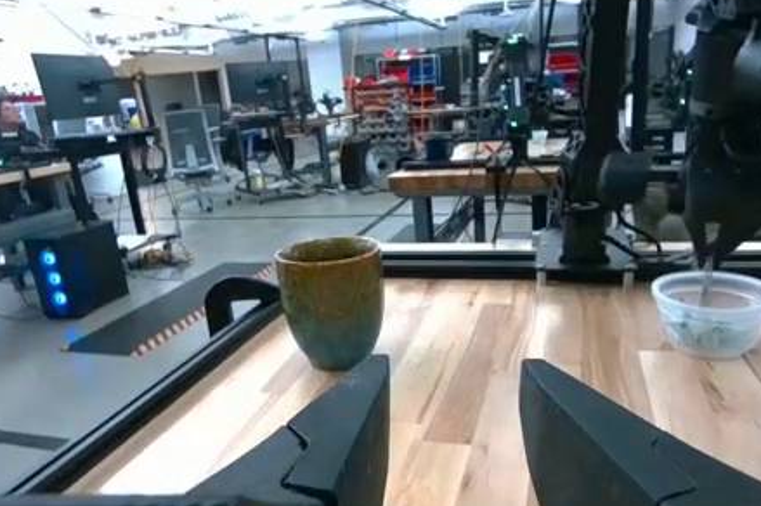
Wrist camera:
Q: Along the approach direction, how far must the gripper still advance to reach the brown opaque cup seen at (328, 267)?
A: 37.9 centimeters along the approach axis.
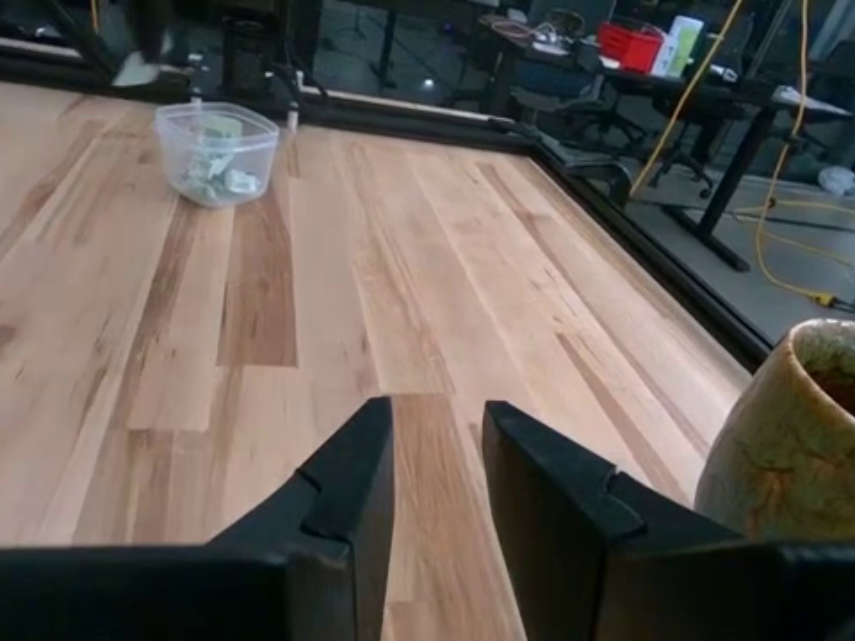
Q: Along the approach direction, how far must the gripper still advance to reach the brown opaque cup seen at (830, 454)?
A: 5.5 centimeters along the approach axis.
